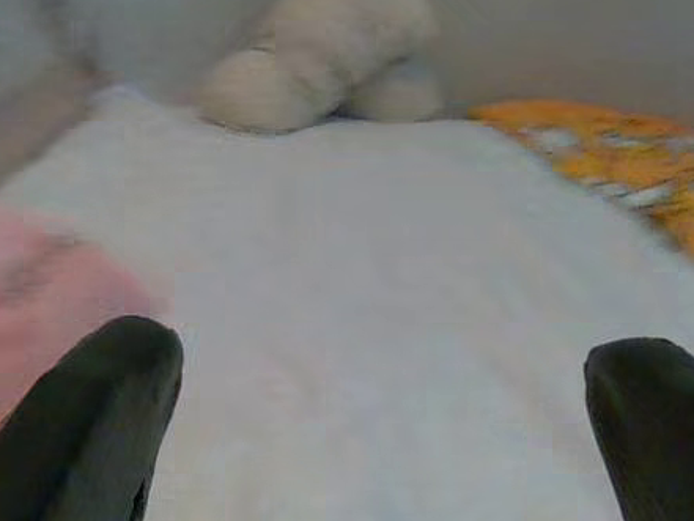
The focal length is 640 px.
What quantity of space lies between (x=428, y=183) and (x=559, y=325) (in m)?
0.372

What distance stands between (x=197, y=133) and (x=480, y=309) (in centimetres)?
58.9

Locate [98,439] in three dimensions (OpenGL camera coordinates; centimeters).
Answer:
(-2.7, -2.0, -6.8)

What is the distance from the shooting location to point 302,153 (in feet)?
3.127

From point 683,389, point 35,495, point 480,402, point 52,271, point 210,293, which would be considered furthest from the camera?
point 210,293

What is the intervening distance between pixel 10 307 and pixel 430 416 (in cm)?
26.5

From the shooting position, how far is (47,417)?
68 mm

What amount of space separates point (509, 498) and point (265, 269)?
321 mm

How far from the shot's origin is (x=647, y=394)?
0.276ft

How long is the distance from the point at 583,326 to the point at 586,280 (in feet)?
0.333

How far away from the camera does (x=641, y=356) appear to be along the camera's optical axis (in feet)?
0.299

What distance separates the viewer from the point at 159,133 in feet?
3.208

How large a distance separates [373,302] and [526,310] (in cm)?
14.0

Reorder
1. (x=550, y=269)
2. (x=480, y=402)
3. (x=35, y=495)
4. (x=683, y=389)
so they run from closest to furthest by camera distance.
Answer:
1. (x=35, y=495)
2. (x=683, y=389)
3. (x=480, y=402)
4. (x=550, y=269)

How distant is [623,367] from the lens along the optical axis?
3.63 inches

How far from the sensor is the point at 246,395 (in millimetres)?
426

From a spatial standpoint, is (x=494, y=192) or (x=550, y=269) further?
(x=494, y=192)

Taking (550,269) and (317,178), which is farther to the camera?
(317,178)

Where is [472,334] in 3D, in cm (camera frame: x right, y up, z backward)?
(10.5, -6.2, -53.7)

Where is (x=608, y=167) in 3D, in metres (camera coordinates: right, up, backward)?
(0.411, 0.144, -1.033)

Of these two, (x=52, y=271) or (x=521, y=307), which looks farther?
(x=521, y=307)

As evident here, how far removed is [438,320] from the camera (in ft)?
1.816

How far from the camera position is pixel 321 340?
0.504 metres
